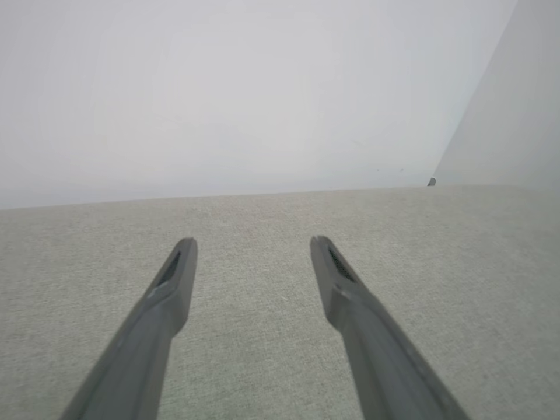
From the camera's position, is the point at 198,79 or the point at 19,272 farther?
the point at 198,79

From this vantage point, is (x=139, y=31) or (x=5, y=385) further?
(x=139, y=31)

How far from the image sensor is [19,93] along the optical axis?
0.36 m

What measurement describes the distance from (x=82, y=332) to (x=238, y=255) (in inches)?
5.51

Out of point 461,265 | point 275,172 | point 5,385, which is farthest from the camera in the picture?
point 275,172

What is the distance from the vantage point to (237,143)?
0.52 metres

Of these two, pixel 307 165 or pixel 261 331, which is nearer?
pixel 261 331

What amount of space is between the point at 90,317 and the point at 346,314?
0.694ft

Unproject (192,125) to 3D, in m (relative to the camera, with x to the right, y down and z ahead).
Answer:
(-0.152, -0.147, 0.476)

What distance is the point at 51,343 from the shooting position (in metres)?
0.18

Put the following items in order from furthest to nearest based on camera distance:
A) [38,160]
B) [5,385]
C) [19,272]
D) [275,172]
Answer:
[275,172] → [38,160] → [19,272] → [5,385]

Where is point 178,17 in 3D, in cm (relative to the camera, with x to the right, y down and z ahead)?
(-14.0, -26.8, 37.2)

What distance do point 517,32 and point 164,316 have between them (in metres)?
0.87

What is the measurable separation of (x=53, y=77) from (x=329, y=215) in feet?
1.43

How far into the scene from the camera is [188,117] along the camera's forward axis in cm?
46.7

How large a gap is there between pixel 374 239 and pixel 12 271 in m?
0.36

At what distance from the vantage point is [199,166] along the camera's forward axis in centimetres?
52.2

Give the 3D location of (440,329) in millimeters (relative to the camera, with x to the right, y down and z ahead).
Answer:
(129, 97, 241)

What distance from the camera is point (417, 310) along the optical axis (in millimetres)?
253

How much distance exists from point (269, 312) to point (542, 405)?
0.667 ft

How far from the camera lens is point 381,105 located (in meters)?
0.58

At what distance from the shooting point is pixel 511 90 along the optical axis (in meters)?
0.68

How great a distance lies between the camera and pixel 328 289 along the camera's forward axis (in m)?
0.09
